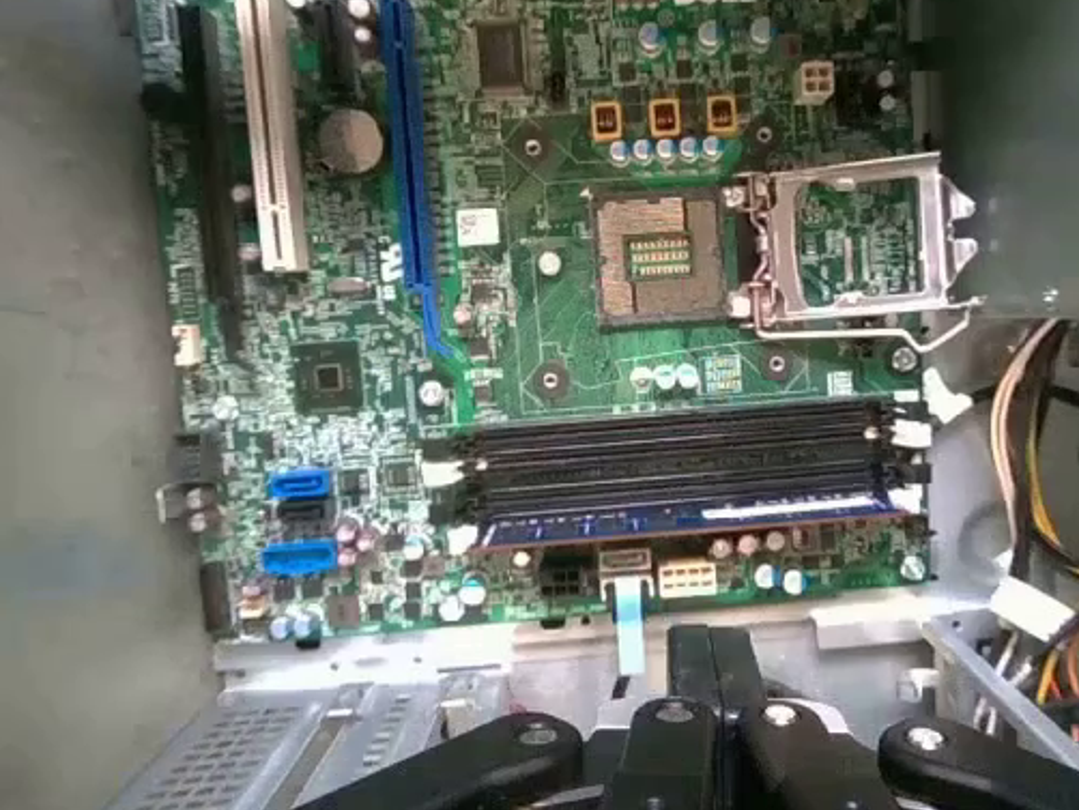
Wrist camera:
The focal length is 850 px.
> Fingers open to 0.63 inches. Is the empty processor socket at pixel 658,261 narrow enough for them?
1. No
2. Yes
1
> Toward the motherboard at pixel 585,187 in the image: is the ram at pixel 691,512 moved up or down?
1. down
2. up
2
> In the wrist camera's frame, what's the left/right, up/down and forward/back translation from the empty processor socket at pixel 658,261 to the ram at pixel 691,512?
1. right: 0 inches; down: 3 inches; back: 0 inches
2. right: 0 inches; up: 3 inches; back: 0 inches
1
